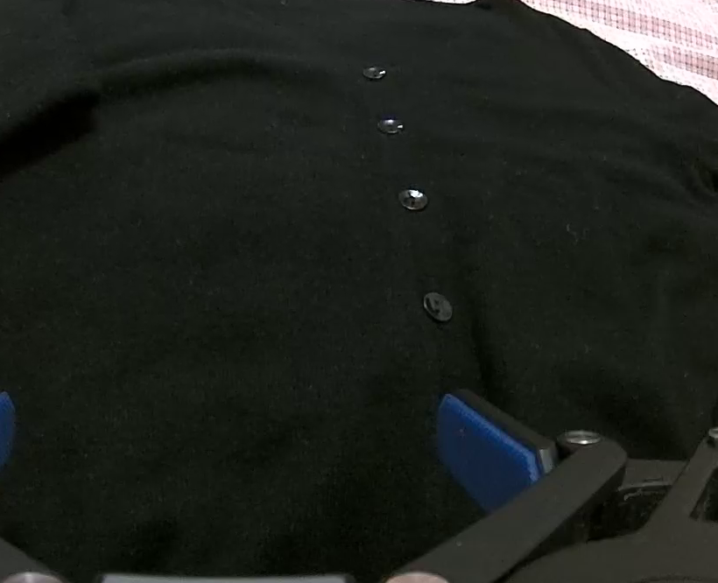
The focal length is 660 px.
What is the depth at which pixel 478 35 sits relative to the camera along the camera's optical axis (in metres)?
0.44

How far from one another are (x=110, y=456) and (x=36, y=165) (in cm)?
13.8

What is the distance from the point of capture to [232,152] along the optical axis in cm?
27.6

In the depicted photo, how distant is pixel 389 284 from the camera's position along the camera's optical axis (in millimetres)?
240

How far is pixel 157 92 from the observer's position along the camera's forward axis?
303mm

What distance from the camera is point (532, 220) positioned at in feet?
0.93

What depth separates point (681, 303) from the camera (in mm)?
272

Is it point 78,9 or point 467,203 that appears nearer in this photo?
point 467,203

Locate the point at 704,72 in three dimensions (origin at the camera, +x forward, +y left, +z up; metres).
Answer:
(0.514, -0.324, 0.187)

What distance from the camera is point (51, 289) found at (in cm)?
20.4

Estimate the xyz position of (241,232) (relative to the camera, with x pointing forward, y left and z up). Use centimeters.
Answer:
(24.2, 4.4, 2.2)

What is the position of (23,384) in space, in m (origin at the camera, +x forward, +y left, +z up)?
(0.178, 0.100, -0.030)

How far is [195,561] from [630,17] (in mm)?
586

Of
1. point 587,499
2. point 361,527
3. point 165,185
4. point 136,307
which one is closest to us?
point 587,499

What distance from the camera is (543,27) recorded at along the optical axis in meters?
0.47

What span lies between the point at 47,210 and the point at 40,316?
0.176ft

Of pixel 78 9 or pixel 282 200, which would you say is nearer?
pixel 282 200

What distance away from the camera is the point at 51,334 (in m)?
0.19

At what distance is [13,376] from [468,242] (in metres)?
0.18

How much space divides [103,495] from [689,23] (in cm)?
66.9

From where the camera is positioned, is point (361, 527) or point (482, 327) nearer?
point (361, 527)

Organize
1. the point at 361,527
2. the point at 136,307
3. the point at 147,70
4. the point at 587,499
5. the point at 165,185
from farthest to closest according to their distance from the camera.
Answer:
1. the point at 147,70
2. the point at 165,185
3. the point at 136,307
4. the point at 361,527
5. the point at 587,499
